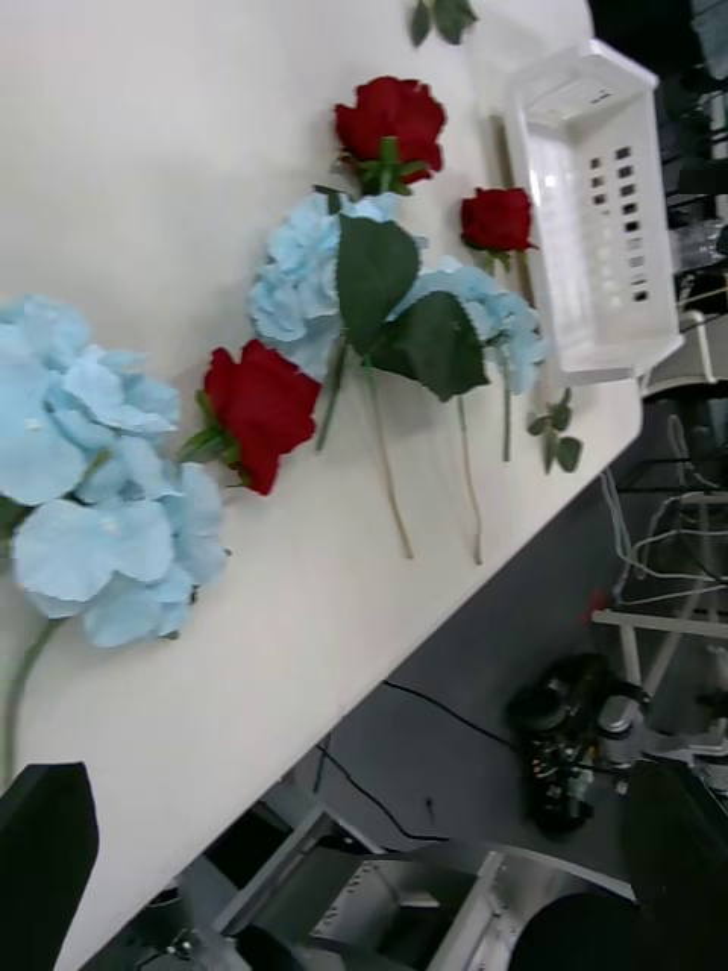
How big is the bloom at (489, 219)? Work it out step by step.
Real size ≈ 7.1 cm
Endpoints: (461, 219), (530, 219)
Size in pixels = 530 - 461 = 69 px
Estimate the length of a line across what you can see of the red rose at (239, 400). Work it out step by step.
Real size ≈ 7.0 cm
Endpoints: (205, 375), (298, 445)
Size in pixels = √((298 - 205)² + (445 - 375)²) = 116 px
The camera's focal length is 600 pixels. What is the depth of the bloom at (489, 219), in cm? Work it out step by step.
Distance = focal length × real size / size in pixels = 600 × 7.1 / 69 = 61.7 cm
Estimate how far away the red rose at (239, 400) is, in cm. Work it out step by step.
Distance = focal length × real size / size in pixels = 600 × 7.0 / 116 = 36.2 cm
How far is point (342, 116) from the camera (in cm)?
47.3
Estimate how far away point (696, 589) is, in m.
3.174
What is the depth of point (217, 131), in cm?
40.8
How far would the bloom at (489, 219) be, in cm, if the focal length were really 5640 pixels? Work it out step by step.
Distance = focal length × real size / size in pixels = 5640 × 7.1 / 69 = 580.3 cm
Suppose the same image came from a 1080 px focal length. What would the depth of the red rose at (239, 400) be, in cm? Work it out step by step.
Distance = focal length × real size / size in pixels = 1080 × 7.0 / 116 = 65.2 cm
